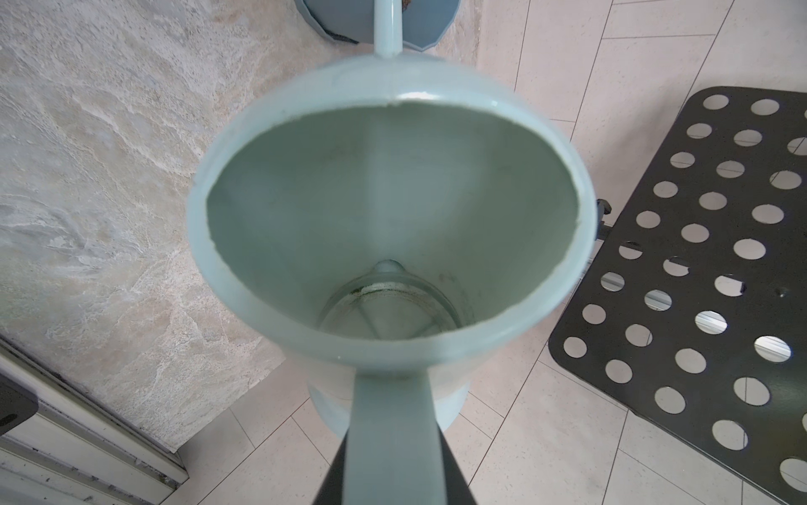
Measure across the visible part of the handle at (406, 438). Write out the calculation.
Actual size ≈ 1.8 cm
Edge pixels: (347, 438), (439, 438)
Size in pixels = 439 - 347 = 92 px
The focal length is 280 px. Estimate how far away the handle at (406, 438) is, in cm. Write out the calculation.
Depth = focal length × actual size / size in pixels = 280 × 1.8 / 92 = 5.5 cm
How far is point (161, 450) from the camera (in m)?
0.356
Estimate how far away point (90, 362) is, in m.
0.266
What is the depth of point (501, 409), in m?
0.432
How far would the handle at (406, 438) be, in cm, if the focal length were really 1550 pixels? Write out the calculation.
Depth = focal length × actual size / size in pixels = 1550 × 1.8 / 92 = 30.3 cm
